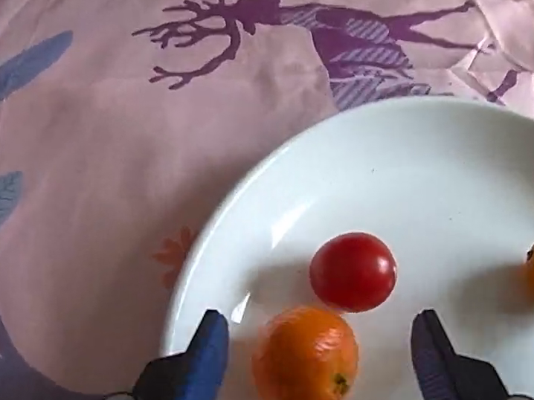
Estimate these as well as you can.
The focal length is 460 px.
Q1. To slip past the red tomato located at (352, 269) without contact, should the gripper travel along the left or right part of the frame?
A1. Left

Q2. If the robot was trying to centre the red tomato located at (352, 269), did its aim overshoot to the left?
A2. Yes

